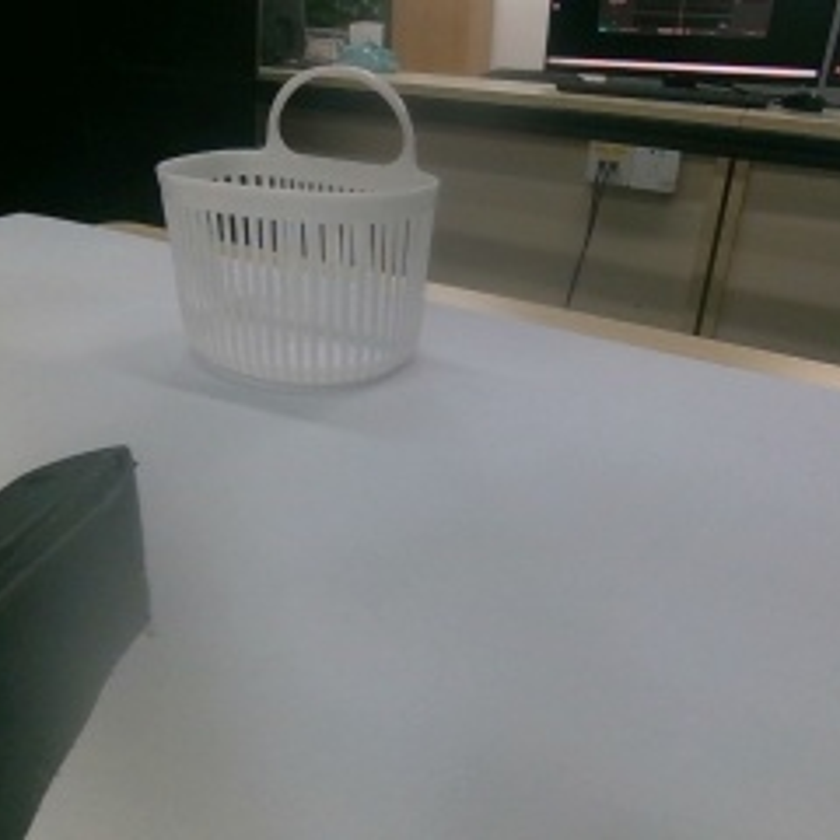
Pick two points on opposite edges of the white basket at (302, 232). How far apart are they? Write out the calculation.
True size ≈ 12.4 cm
Opposite edges: (174, 252), (433, 208)
Size in the image = √((433 - 174)² + (252 - 208)²) = 263 px
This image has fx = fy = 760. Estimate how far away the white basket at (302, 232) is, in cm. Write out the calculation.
Depth = focal length · true size / size in the image = 760 · 12.4 / 263 = 35.8 cm
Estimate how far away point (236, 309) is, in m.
0.35
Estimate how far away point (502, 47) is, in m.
2.15
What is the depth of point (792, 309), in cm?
144.5
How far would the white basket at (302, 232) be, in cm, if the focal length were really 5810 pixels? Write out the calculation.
Depth = focal length · true size / size in the image = 5810 · 12.4 / 263 = 273.9 cm
